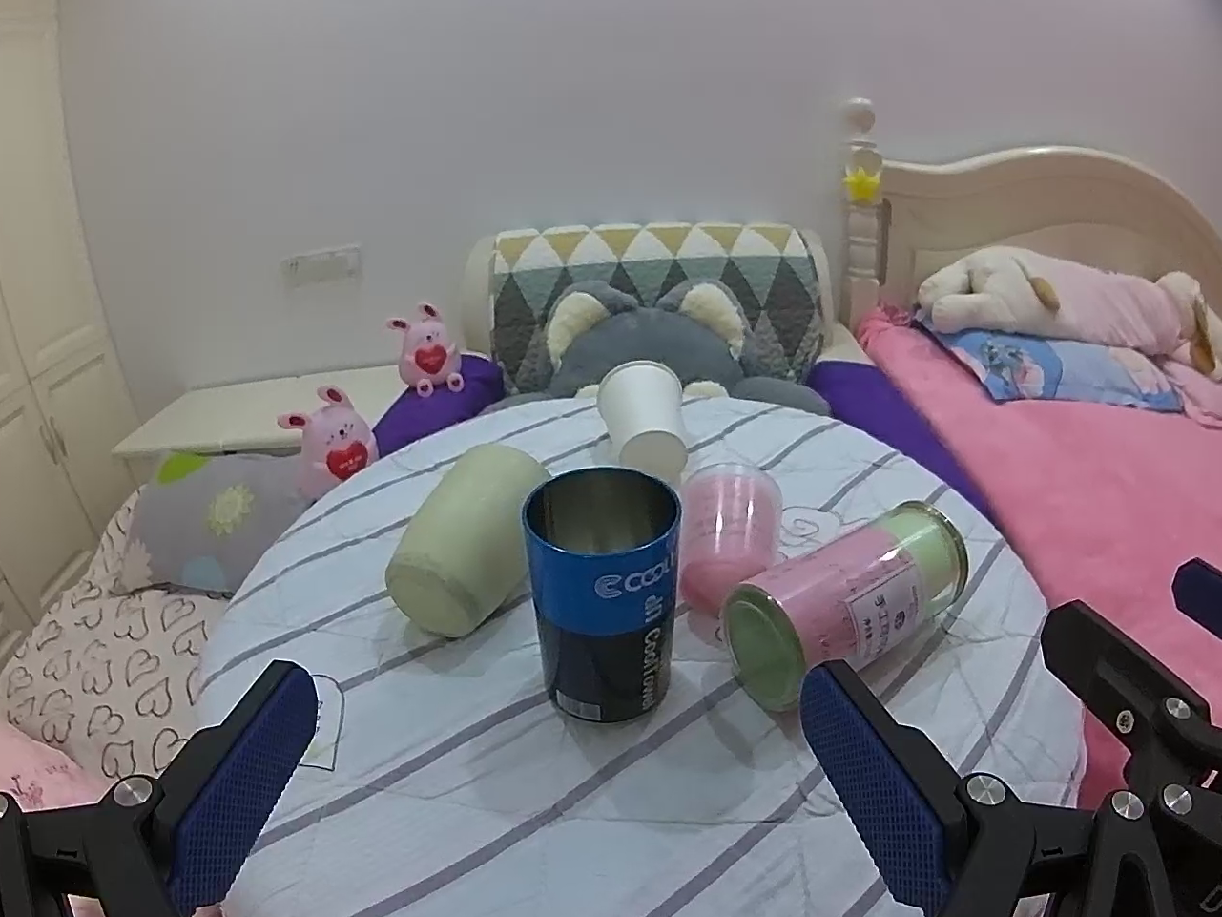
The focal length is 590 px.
Suppose the wrist-camera picture is spun 180 degrees. Of the pink cup at [729, 537] or the white paper cup at [639, 395], which ends up closer to the image's top?
A) the pink cup
B) the white paper cup
A
Measuring in pixels up from the bottom edge of the photo, is the white paper cup at [639, 395] at a greater height than the pink cup at [729, 537]?
A) yes
B) no
A
If I tell someone to run a cable straight from the camera to one object, which needs more cable, the pink cup at [729, 537] or the white paper cup at [639, 395]?
A) the white paper cup
B) the pink cup
A
